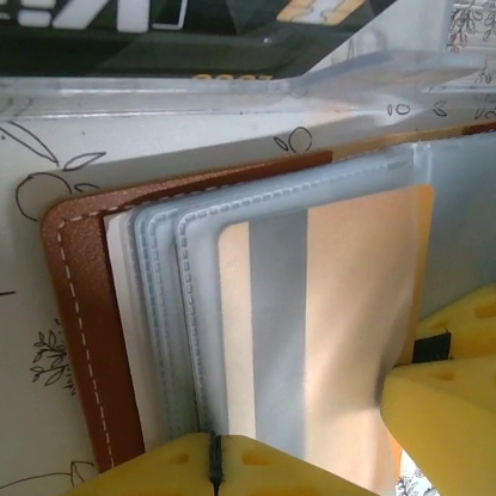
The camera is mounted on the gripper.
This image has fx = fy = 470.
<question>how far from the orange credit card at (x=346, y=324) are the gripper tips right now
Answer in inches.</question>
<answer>about 1.5 inches</answer>
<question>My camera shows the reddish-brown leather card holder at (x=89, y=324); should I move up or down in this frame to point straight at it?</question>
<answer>up</answer>
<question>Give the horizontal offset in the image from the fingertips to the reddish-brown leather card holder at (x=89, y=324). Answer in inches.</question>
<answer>0.8 inches left</answer>
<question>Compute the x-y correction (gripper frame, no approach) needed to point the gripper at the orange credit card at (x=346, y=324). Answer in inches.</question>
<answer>1.1 inches right / 0.8 inches up</answer>
